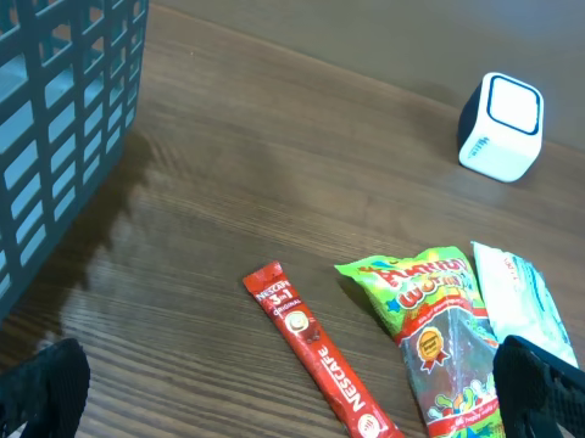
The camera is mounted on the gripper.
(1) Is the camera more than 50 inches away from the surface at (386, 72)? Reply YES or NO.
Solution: NO
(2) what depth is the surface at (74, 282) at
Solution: ~28.2 centimetres
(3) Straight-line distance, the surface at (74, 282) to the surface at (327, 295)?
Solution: ~19.2 centimetres
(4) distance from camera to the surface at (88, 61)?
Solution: ~24.7 centimetres
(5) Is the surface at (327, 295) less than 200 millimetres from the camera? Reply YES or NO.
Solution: NO
